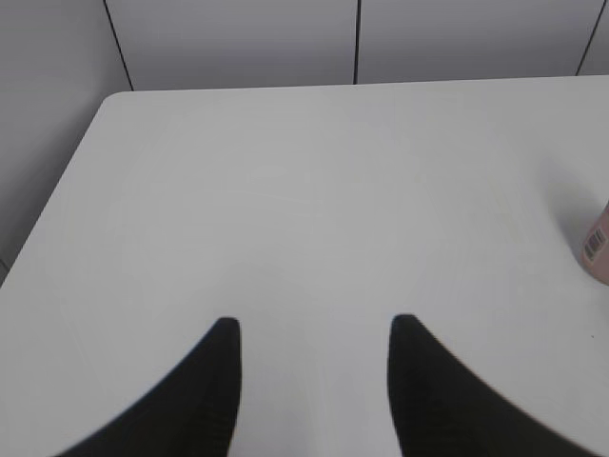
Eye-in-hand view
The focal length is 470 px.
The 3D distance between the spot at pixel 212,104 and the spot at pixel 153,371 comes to 15.5 in.
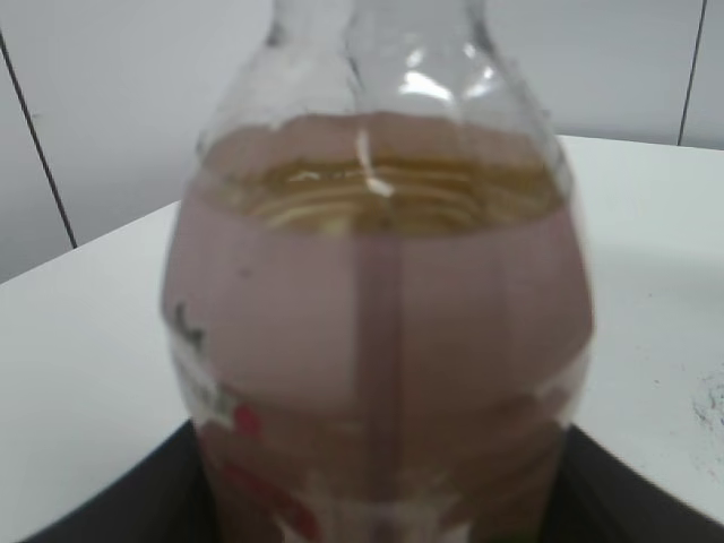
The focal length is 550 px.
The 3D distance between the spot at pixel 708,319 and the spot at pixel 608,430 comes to 4.6 in.
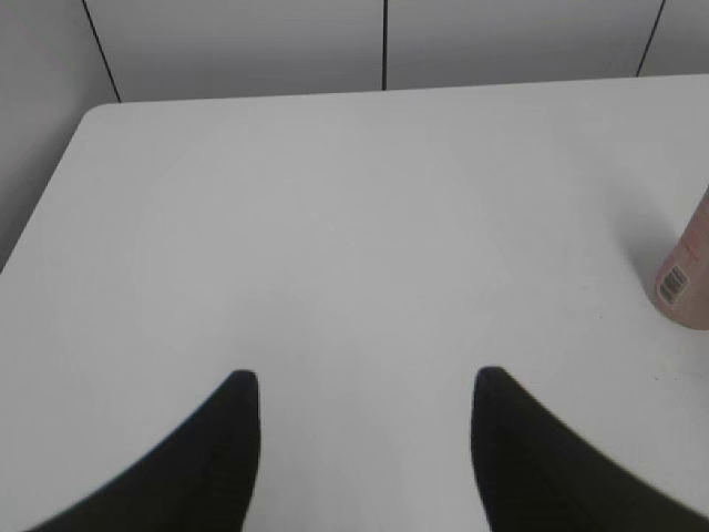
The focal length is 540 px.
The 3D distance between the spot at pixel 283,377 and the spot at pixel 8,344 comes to 8.6 in.
